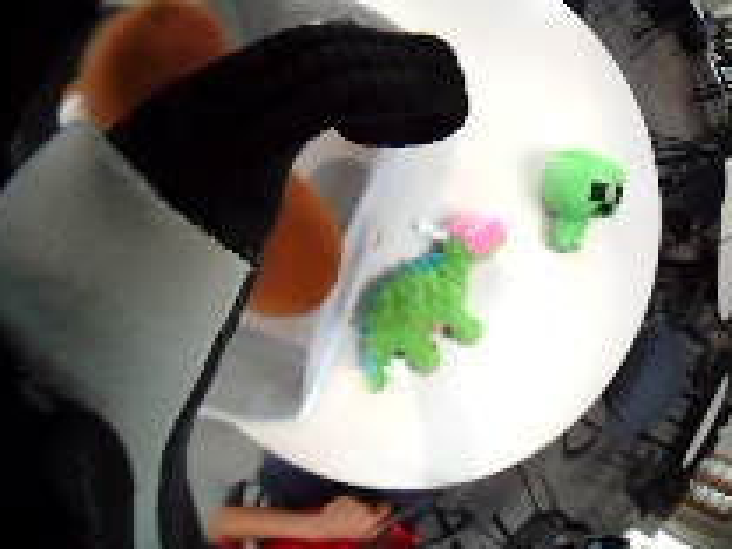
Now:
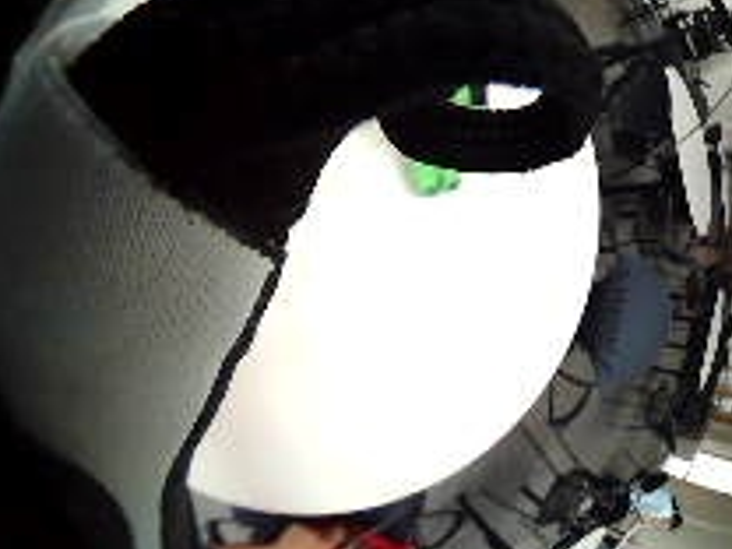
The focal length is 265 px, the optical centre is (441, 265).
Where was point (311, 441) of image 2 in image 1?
[402, 423]
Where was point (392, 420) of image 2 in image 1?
[466, 417]
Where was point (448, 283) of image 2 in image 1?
[536, 323]
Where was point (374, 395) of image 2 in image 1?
[462, 395]
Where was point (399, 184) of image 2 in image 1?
[524, 242]
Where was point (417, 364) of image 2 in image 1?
[498, 378]
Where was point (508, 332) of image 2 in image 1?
[562, 369]
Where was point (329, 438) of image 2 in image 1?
[417, 422]
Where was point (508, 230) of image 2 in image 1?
[583, 292]
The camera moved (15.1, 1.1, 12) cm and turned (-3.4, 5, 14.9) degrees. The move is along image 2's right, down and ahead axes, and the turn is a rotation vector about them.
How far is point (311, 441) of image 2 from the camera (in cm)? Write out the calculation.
Match in image 1: (402, 423)
Lens distortion: too large to triangulate
Depth by eye ≈ 31.1 cm
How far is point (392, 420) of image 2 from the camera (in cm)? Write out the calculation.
Match in image 1: (466, 417)
Lens distortion: too large to triangulate
Depth by eye ≈ 36.4 cm
